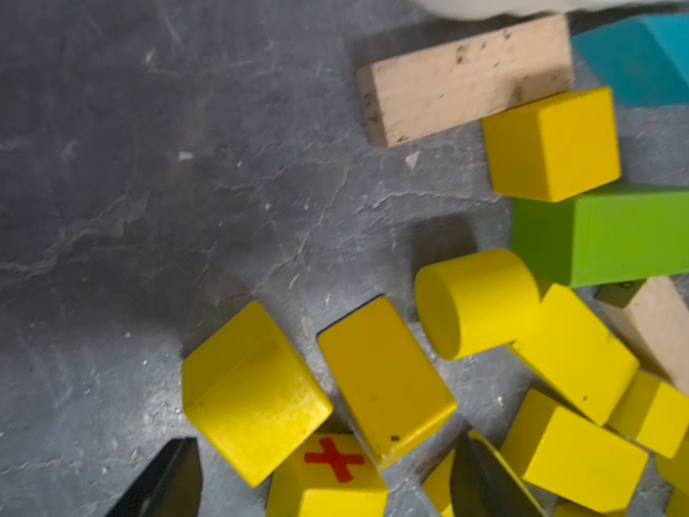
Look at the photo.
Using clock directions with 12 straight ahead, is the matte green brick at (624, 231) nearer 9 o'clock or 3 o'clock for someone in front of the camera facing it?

9 o'clock

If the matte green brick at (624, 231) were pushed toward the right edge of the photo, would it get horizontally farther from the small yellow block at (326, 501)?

yes

